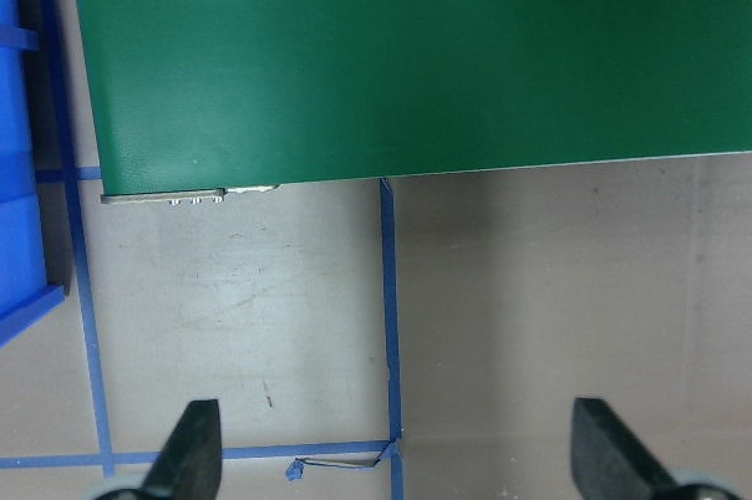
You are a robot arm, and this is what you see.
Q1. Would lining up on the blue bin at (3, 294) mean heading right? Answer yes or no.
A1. No.

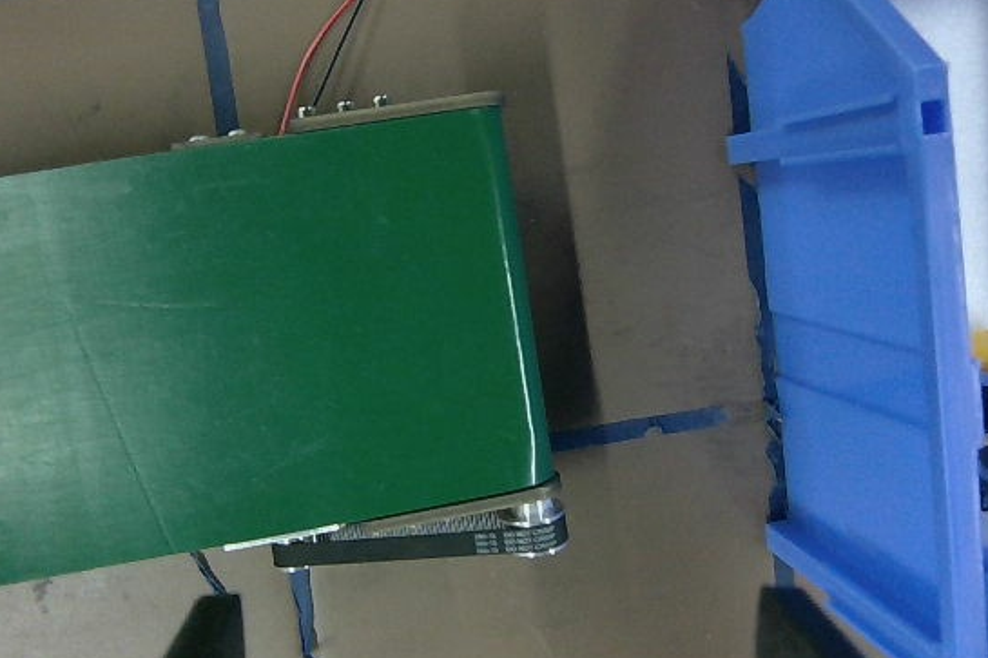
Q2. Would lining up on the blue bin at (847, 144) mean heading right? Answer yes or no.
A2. Yes.

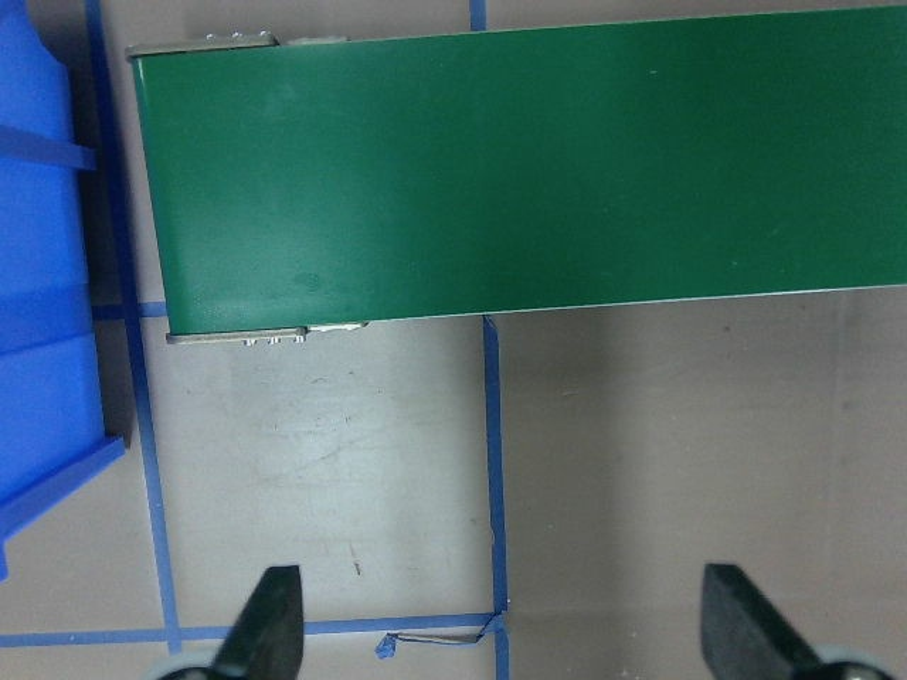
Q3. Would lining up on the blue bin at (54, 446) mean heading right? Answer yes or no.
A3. No.

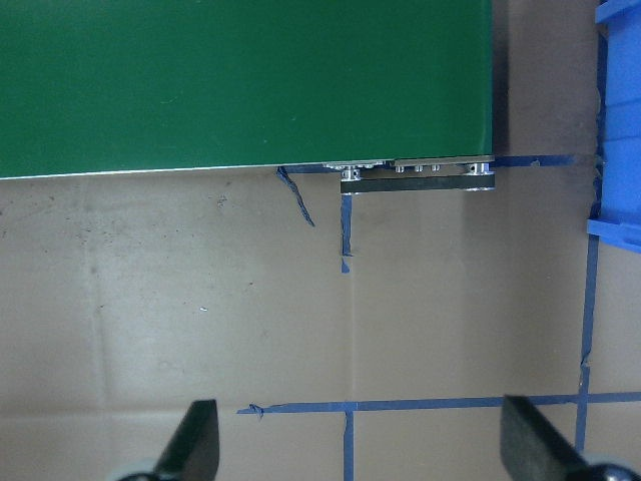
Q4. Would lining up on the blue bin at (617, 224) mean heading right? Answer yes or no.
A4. Yes.

